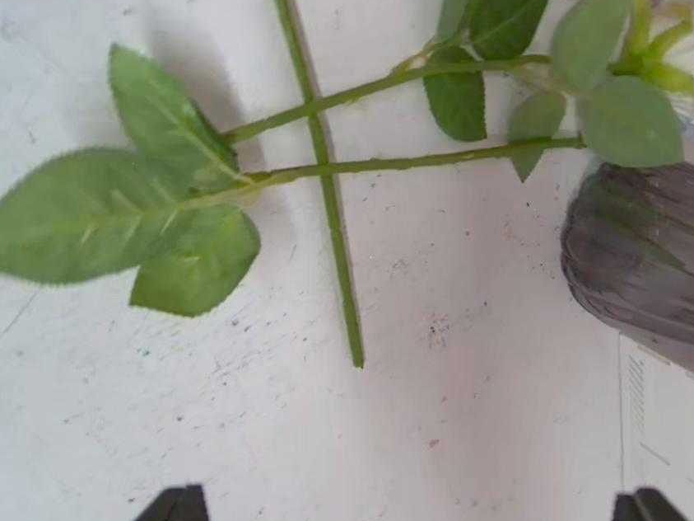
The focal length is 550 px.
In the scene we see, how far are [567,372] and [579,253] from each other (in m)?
0.088

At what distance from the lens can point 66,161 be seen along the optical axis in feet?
0.641

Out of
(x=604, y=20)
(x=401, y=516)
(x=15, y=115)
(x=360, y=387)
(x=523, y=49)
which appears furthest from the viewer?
(x=401, y=516)

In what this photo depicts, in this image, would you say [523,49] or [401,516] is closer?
[523,49]

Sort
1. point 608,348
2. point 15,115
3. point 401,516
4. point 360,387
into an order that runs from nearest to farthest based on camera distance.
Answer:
point 15,115, point 360,387, point 401,516, point 608,348

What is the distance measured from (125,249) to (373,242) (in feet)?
0.364

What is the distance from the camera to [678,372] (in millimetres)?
340

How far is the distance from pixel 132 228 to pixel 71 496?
119 mm

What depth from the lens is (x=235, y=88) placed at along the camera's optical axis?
221 mm

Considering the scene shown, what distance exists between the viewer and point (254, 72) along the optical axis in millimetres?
222

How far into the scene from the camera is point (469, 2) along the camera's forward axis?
0.771 ft

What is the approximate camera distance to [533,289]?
0.323 meters

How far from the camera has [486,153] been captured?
10.95 inches

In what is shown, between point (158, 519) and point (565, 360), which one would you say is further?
point (565, 360)

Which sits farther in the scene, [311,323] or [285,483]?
[285,483]

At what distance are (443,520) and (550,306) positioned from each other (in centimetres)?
14.1

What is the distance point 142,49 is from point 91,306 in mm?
93

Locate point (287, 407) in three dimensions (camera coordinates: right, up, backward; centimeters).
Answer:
(-2.6, -6.4, -28.0)

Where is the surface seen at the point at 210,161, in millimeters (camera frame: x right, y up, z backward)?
(-48, 34, -205)

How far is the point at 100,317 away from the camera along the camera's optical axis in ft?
0.760

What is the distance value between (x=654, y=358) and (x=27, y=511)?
35.0cm

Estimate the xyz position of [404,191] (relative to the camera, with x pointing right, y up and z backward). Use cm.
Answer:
(2.9, 3.2, -26.6)

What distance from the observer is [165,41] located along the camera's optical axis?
20.7 centimetres
